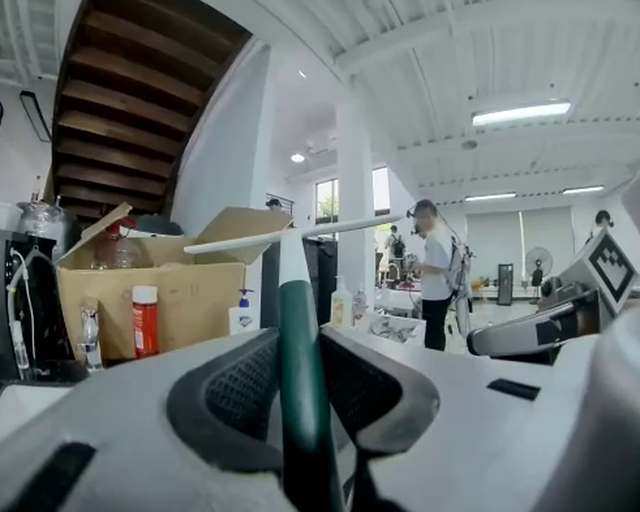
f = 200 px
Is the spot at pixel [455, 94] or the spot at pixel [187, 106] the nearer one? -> The spot at pixel [187, 106].
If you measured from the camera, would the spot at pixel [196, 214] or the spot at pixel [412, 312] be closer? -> The spot at pixel [196, 214].
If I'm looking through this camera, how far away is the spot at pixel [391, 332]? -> ~1.22 meters.
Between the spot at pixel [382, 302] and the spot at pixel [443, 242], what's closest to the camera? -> The spot at pixel [443, 242].
